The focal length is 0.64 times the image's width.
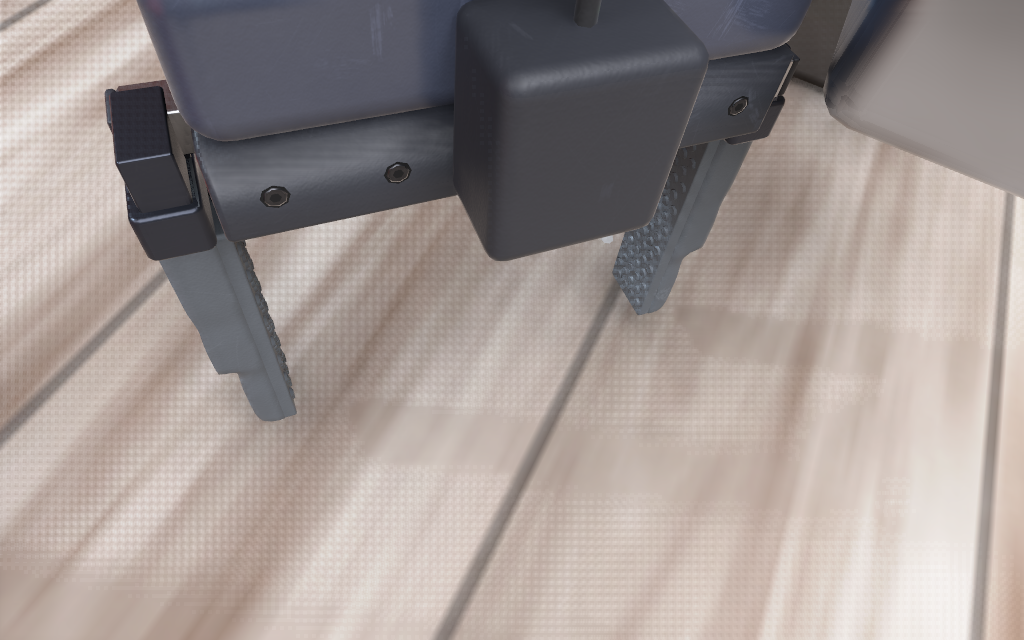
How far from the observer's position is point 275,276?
0.234 metres

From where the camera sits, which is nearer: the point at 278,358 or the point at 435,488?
the point at 278,358

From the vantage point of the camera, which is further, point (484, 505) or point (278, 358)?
point (484, 505)

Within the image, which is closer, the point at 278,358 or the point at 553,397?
the point at 278,358

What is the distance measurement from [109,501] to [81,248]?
0.307 ft

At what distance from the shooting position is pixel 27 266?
22.4 cm

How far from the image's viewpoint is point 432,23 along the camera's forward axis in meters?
0.095

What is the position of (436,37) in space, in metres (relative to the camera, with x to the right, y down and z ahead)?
(-0.011, -0.041, 0.097)

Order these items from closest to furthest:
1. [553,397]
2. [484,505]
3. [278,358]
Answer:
[278,358] < [484,505] < [553,397]

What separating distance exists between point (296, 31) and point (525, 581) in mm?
155

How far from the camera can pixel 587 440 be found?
215 mm

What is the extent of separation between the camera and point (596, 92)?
8.9 centimetres

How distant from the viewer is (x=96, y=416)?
0.658 ft

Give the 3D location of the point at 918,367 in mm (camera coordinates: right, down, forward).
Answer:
(149, 17, 245)

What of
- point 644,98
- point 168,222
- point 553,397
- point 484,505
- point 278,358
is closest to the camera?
point 644,98

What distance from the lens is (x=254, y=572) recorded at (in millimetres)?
183

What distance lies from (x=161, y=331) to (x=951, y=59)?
22.0cm

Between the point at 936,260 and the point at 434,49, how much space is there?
257mm

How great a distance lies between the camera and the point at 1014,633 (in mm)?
199

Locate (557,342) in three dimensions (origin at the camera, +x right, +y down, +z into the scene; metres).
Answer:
(0.016, 0.008, 0.233)

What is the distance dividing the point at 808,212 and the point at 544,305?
126 millimetres

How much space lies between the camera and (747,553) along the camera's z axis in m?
0.202

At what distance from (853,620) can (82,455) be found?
0.755 ft
